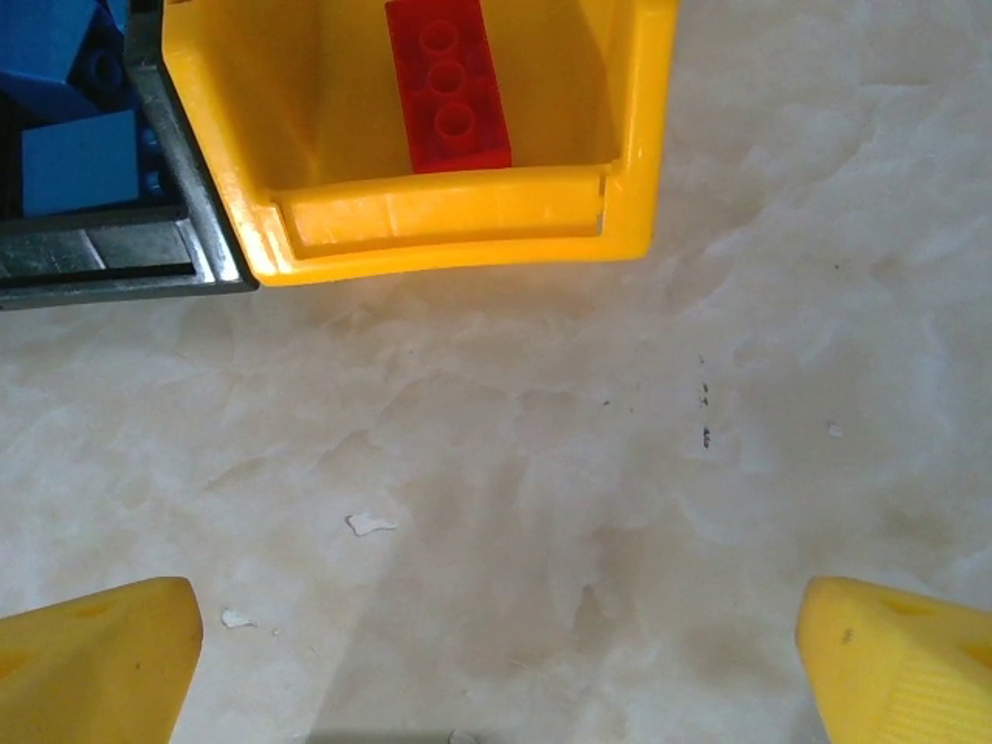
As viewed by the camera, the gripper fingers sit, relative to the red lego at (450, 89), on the right.
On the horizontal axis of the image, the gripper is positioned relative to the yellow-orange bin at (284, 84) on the right.
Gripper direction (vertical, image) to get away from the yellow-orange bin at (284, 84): down.
